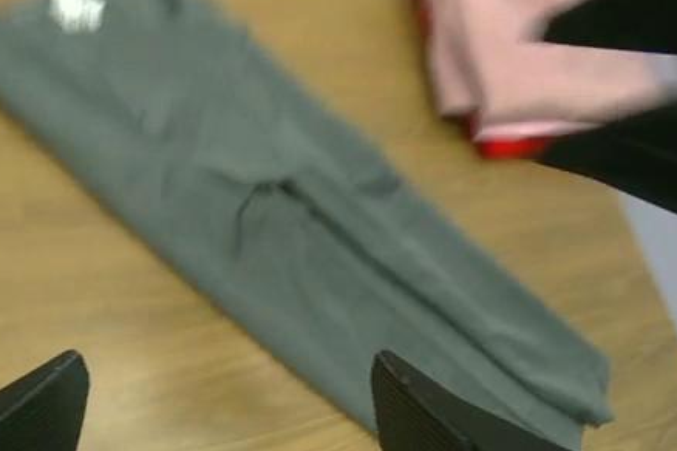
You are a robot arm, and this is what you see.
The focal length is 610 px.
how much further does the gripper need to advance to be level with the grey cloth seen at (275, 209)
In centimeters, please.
24.9 cm
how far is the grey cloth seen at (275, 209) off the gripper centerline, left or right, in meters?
0.025 m right
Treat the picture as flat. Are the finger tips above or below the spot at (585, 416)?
above
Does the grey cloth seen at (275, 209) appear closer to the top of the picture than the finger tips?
yes
